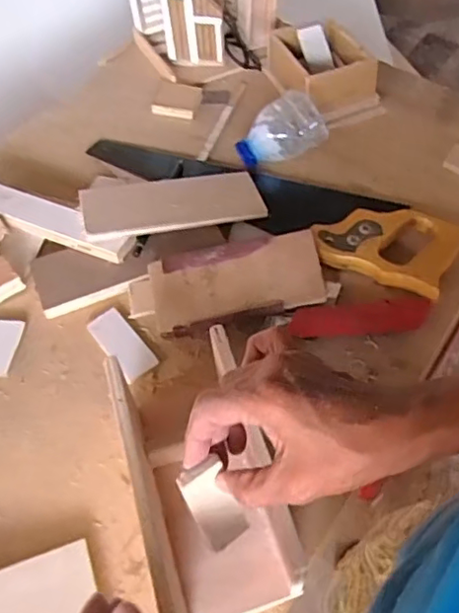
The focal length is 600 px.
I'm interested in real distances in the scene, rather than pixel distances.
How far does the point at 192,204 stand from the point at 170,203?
0.02 metres

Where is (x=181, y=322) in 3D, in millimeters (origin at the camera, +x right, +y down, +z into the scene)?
(-42, 14, 532)

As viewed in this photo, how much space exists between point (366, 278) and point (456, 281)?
0.274 ft

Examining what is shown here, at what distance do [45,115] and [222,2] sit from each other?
277mm

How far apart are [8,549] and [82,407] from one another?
114 millimetres

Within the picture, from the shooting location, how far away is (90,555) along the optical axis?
1.426 feet

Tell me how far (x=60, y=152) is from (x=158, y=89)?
0.459 feet

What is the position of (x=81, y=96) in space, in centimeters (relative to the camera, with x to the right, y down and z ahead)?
(-17.6, -25.2, 73.3)

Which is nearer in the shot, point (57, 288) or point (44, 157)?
point (57, 288)

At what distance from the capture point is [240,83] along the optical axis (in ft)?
2.38

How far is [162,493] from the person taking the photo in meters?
0.45

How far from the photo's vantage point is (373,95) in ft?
2.20

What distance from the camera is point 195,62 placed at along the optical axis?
0.75 m

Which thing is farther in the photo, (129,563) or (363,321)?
(363,321)

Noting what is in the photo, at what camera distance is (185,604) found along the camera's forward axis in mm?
403

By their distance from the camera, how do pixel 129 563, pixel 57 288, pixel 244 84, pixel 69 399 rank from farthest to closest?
pixel 244 84, pixel 57 288, pixel 69 399, pixel 129 563

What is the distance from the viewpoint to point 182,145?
0.67 metres

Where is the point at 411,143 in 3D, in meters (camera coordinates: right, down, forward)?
(0.198, -0.178, 0.641)

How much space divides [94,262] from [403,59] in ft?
5.43

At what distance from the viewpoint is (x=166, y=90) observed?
71.3 centimetres

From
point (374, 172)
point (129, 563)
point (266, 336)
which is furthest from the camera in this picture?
point (374, 172)

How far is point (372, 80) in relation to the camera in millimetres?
665

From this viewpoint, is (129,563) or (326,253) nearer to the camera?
(129,563)
